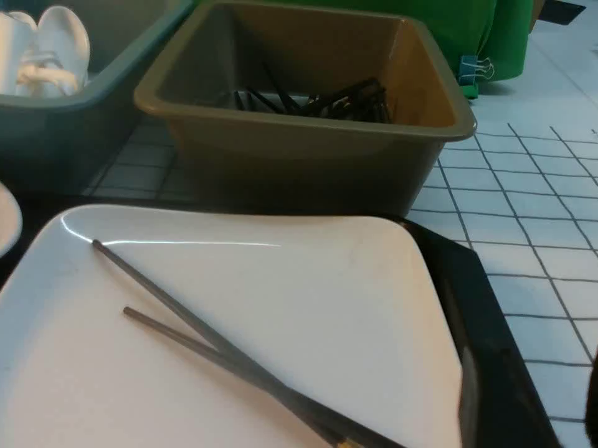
From where the picture was taken, point (81, 123) is about 39.4 cm away.
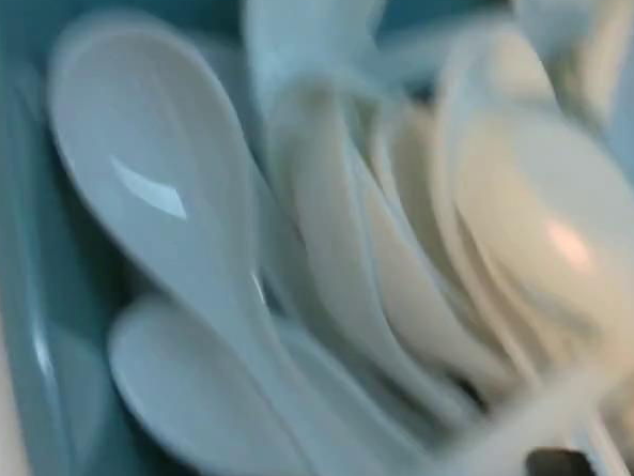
From where the picture was taken, point (526, 131) is about 19.9 cm away.
